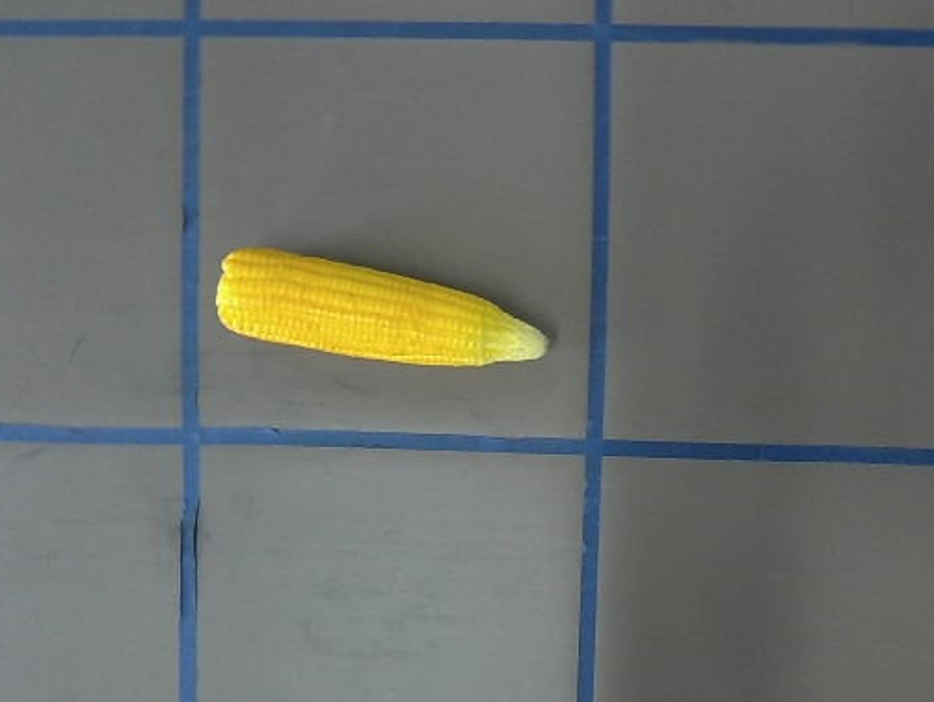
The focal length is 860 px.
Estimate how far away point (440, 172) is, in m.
0.500
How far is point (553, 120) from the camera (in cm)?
49.5
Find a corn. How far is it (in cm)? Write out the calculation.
Position in the image: (276, 297)
Edge pixels: (218, 285), (546, 349)
Size in pixels = √((546 - 218)² + (349 - 285)²) = 334 px
Real size ≈ 18.1 cm
Distance from the camera = focal length · real size / size in pixels = 860 · 18.1 / 334 = 46.6 cm
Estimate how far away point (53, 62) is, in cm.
50.2
